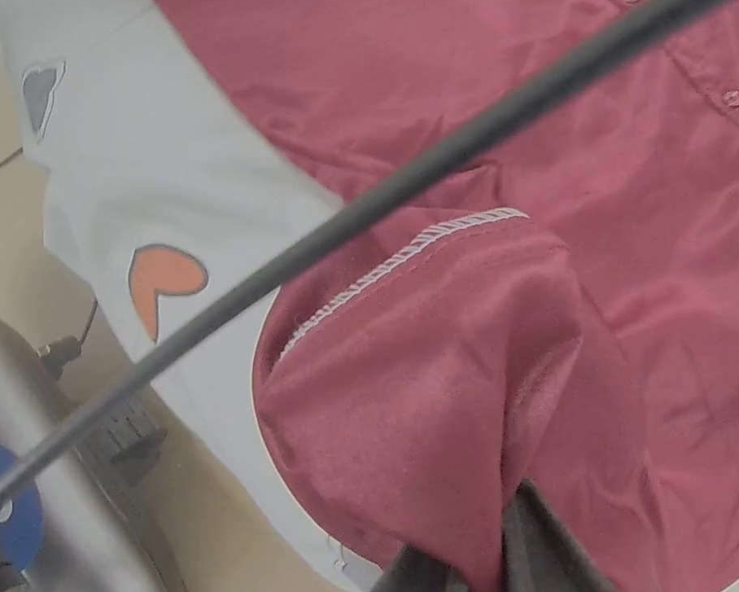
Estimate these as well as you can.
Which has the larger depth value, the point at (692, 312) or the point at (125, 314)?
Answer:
The point at (125, 314).
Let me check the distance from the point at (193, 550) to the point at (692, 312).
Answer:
23.0 in.
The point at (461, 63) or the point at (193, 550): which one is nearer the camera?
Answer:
The point at (461, 63).
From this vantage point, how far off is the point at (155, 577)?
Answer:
11.8 in.
